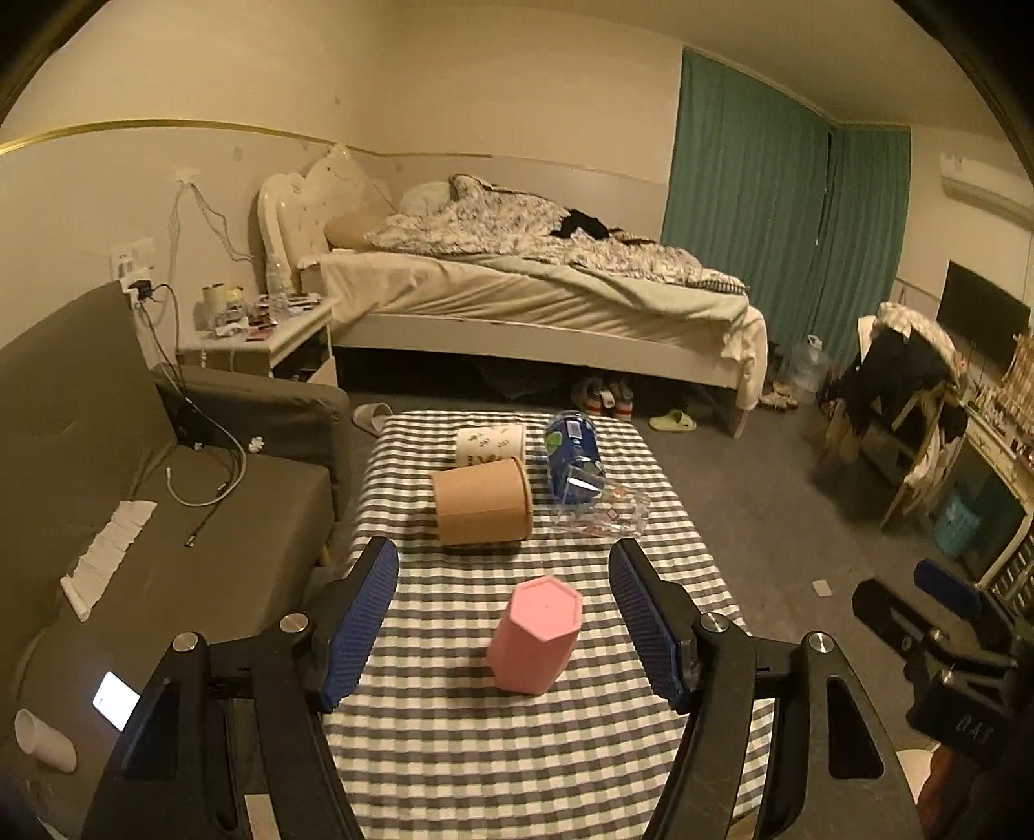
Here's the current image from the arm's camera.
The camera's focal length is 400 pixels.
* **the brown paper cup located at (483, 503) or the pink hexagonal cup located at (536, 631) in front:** pink hexagonal cup
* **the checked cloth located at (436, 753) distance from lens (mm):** 222
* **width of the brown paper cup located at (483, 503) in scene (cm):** 8.7
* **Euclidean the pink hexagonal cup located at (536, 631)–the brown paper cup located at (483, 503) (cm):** 15.0
